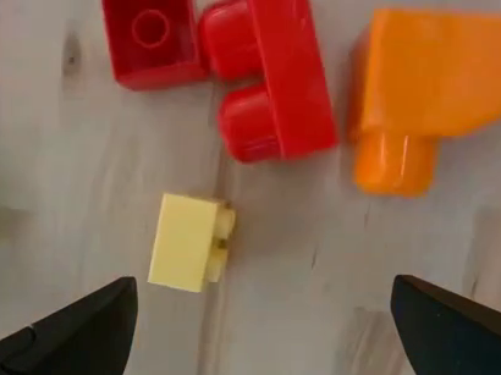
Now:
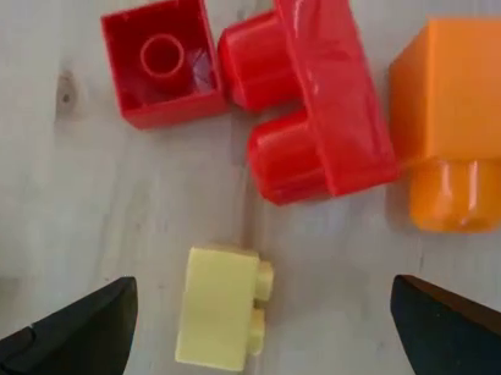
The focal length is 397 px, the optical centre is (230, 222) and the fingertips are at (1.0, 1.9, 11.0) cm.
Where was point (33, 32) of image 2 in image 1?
out of view
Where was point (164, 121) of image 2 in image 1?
[151, 85]
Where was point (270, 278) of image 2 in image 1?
[228, 221]
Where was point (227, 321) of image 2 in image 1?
[189, 253]
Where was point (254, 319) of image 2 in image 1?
[215, 254]
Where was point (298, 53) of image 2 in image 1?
[262, 33]
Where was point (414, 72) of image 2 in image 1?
[364, 54]
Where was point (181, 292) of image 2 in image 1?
[156, 228]
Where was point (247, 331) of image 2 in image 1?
[204, 261]
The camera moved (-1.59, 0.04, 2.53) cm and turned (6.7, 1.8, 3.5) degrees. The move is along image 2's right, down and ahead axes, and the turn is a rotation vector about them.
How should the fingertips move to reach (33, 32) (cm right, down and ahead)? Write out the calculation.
In image 1: out of view, so can't triangulate
Depth ≈ 14.4 cm
Right of the camera = (x - centre x) * depth / focal length = (33 - 230) * 14.4 / 397 = -7.1 cm
Down from the camera = (y - centre y) * depth / focal length = (32 - 222) * 14.4 / 397 = -6.9 cm
Offset = (right, down, depth) - fingertips = (-7.1, -6.9, 14.4) - (1.0, 1.9, 11.0) = (-8.1, -8.8, 3.4) cm
Would the fingertips close on that exact spot? no
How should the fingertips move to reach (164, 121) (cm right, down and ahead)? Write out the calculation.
In image 1: (151, 85)
Lens distortion: small
Without the rotation = (151, 85) rotated by (-6.7, -1.8, -3.5) degrees = (134, 140)
Disparity in x = 134 - 164 = -30 px
Pixels from centre = 134 - 230 = -96 px
Depth = (focal length * move right - pixels from centre * move ahead) / disparity = (397 * (-1.59) - (-96) * 2.53) / (-30) = (-631.23 - (-242.88)) / (-30) = -388.35 / (-30) = 12.9 cm
Right of the camera = (x - centre x) * depth / focal length = (164 - 230) * 12.9 / 397 = -2.1 cm
Down from the camera = (y - centre y) * depth / focal length = (121 - 222) * 12.9 / 397 = -3.3 cm
Offset = (right, down, depth) - fingertips = (-2.1, -3.3, 12.9) - (1.0, 1.9, 11.0) = (-3.1, -5.2, 1.9) cm
Would the fingertips close on that exact spot? no
